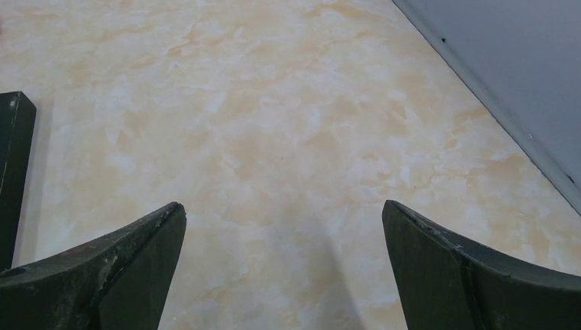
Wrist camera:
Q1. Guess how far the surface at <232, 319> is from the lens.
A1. 19.0 centimetres.

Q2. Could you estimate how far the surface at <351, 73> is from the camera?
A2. 30.1 centimetres.

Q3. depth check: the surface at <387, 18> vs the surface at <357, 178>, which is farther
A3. The surface at <387, 18>.

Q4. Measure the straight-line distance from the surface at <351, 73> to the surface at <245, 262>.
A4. 19.1 centimetres.

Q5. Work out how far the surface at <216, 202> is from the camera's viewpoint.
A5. 23.0 centimetres.

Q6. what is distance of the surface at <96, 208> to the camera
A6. 22.6 centimetres.

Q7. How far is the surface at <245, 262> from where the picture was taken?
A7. 20.8 centimetres.

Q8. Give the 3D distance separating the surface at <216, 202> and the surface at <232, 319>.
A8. 7.6 centimetres.

